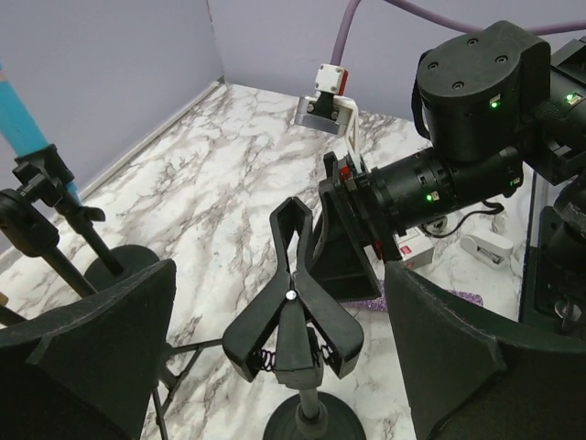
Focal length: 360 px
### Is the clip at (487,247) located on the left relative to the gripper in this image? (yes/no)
No.

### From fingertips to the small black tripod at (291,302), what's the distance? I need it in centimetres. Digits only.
1.7

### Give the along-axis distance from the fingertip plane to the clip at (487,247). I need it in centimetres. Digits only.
21.2

